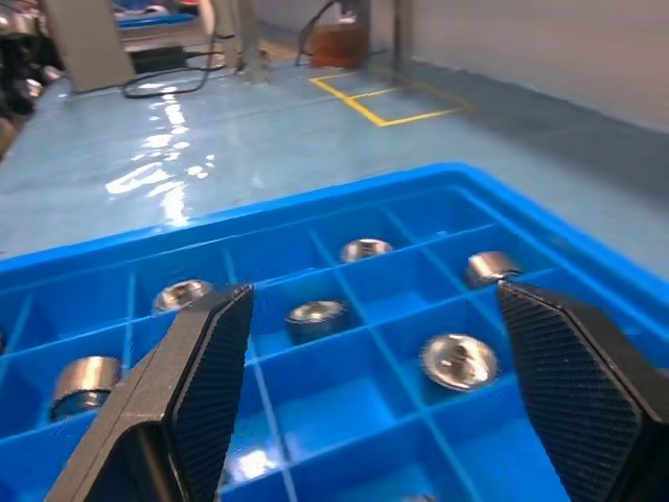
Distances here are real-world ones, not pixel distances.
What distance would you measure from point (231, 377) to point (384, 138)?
47.5 centimetres

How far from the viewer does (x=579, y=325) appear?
0.074 m

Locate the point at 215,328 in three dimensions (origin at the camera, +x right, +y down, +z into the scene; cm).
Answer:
(-2.1, 1.4, 7.7)

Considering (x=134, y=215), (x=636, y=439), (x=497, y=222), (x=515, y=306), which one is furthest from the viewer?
(x=134, y=215)

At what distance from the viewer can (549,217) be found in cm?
22.0

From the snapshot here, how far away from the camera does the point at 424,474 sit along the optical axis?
6.26 inches

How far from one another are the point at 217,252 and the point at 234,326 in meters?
0.166

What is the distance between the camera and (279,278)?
265 mm

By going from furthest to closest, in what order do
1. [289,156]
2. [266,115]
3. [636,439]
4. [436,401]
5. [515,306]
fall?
1. [266,115]
2. [289,156]
3. [436,401]
4. [515,306]
5. [636,439]

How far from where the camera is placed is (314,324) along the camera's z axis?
0.213 meters

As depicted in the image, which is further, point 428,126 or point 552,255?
point 428,126

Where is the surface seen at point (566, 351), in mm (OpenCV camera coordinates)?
(44, 18, 76)

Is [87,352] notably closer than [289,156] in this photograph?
Yes

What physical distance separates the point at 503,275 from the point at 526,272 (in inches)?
0.71

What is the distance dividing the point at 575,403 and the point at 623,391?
1.2 centimetres

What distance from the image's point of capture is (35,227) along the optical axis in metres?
0.394

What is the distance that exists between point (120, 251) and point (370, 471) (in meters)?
0.171

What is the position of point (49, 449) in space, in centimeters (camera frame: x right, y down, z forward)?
(-11.3, 7.9, 16.3)

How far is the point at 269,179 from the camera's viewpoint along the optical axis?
0.450 metres

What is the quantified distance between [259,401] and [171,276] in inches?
3.87

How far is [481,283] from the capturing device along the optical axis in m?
0.222

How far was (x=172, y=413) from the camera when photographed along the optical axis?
0.198ft

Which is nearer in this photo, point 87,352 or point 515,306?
point 515,306
